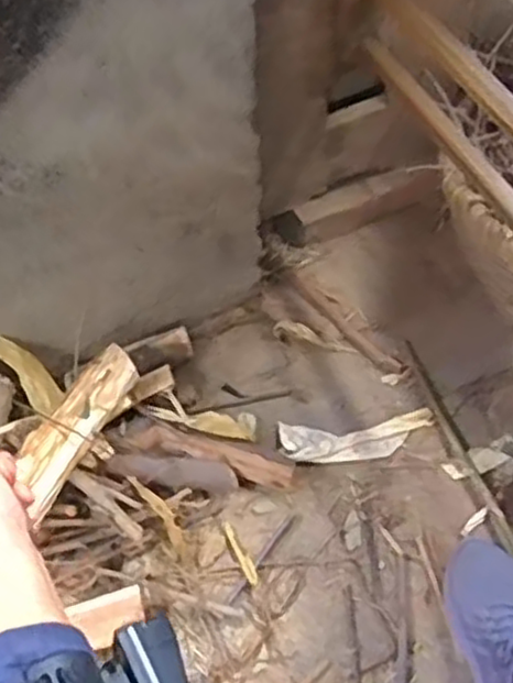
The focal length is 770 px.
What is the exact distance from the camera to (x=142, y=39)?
0.630 m

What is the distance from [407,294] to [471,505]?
303mm

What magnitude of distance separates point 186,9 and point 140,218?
22.7 centimetres

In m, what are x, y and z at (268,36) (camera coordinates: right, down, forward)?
(0.012, -0.317, 0.795)

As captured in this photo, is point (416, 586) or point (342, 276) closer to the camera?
point (416, 586)

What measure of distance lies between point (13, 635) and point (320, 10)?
681 millimetres

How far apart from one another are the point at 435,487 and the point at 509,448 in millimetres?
93

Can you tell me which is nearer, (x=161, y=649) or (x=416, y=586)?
(x=161, y=649)

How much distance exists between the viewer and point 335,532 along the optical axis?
86.2 cm

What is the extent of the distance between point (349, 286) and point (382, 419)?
0.200 metres

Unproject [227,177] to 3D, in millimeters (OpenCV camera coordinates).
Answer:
(-31, -170, 795)

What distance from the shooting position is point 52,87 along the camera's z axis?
62.5cm

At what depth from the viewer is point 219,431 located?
2.782 ft

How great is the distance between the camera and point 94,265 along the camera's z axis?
2.688 ft

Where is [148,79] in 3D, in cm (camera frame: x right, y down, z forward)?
(-9.4, -22.8, 66.2)

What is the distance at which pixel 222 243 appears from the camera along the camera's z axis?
0.878 m

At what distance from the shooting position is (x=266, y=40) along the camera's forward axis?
79.7 centimetres

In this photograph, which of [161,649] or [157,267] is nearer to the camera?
[161,649]

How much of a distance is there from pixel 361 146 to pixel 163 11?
1.390 ft

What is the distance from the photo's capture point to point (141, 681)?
36.1 cm

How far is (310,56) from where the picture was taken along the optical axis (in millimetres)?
850

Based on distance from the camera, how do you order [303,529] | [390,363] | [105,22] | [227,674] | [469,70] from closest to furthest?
[105,22]
[469,70]
[227,674]
[303,529]
[390,363]

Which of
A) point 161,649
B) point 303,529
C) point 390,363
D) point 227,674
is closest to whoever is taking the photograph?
point 161,649
